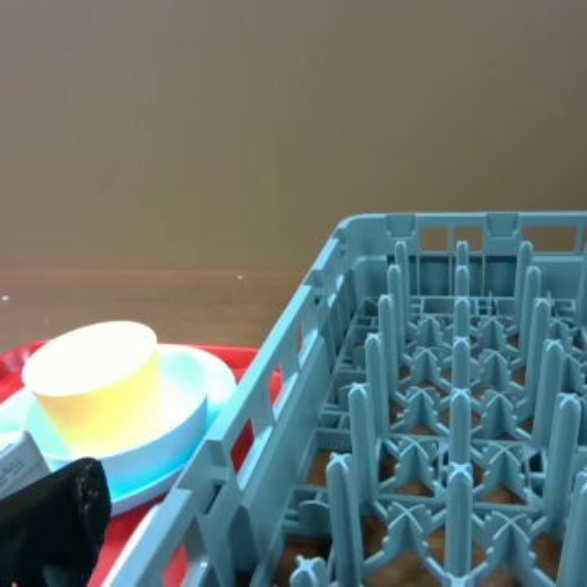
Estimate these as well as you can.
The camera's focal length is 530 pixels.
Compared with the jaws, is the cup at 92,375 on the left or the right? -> Easy: left.
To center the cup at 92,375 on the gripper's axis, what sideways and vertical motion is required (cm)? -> Shift 15.9 cm left and 10.2 cm down.
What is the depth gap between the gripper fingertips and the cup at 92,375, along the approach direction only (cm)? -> 18.8 cm from the fingertips.
